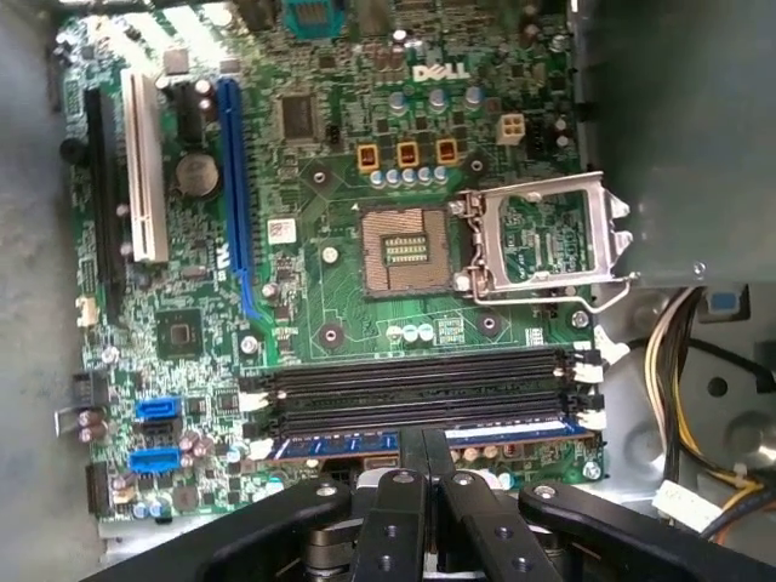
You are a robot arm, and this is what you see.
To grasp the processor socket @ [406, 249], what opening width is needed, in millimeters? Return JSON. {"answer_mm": 40}
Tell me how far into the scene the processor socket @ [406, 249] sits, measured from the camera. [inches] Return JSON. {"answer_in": 9.0}
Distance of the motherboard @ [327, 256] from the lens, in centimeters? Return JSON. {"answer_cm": 22.6}
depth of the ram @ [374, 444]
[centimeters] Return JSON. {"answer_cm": 21.0}
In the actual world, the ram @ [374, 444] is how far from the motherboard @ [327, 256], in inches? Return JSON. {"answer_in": 3.5}
